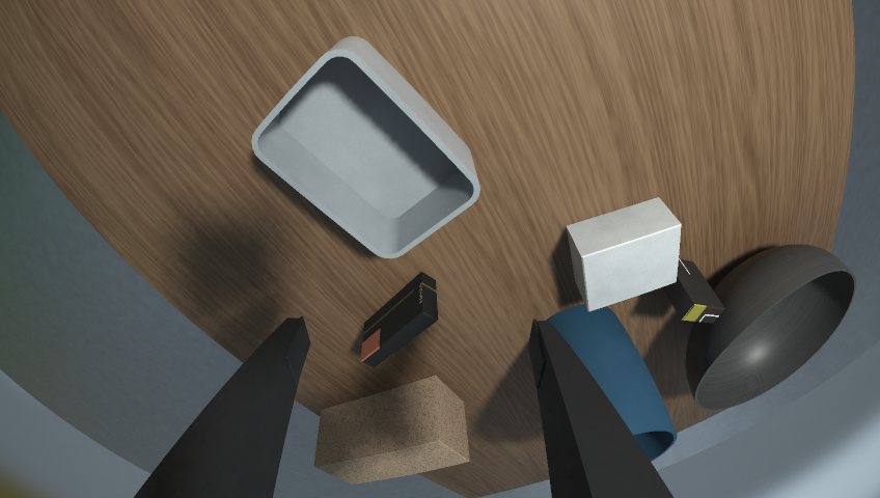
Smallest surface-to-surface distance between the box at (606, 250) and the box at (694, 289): 0.4 cm
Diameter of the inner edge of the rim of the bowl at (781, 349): 17.8 cm
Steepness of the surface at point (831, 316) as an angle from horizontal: 86 deg
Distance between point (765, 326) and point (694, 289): 18.8 cm
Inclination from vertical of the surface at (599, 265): 90 deg
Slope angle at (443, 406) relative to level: 90 deg
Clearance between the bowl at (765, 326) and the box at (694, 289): 0.6 cm
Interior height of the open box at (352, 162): 3.3 cm
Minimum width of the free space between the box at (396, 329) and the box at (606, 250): 9.2 cm
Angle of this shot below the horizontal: 51 deg
